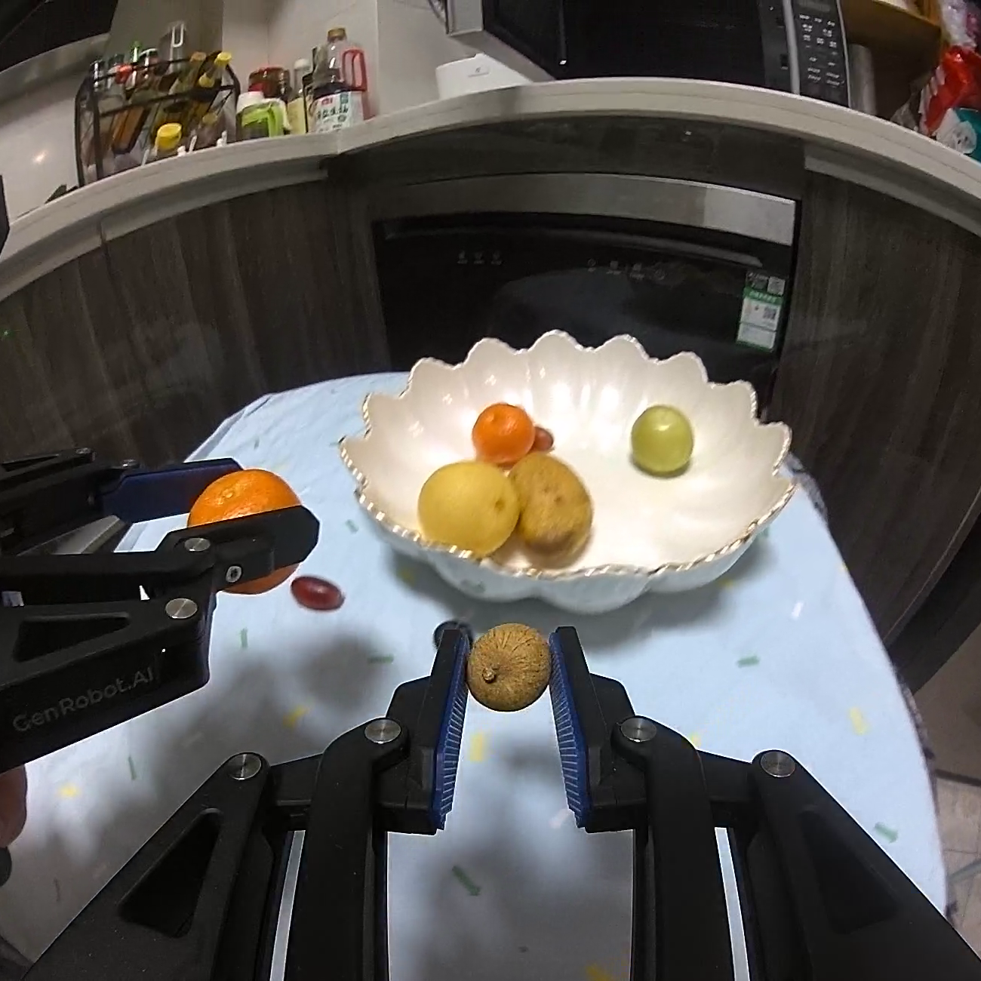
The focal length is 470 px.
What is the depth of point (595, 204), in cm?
43.1
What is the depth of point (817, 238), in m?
0.326
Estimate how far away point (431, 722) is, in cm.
7.8
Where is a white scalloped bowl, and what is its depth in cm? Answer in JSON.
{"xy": [661, 533], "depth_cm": 28.4}
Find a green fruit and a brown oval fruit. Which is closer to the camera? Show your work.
Green fruit: pixel (661, 434), depth ~ 30.7 cm
Brown oval fruit: pixel (510, 659), depth ~ 10.5 cm
Comparison: 10.5 < 30.7
Closer to the camera: brown oval fruit
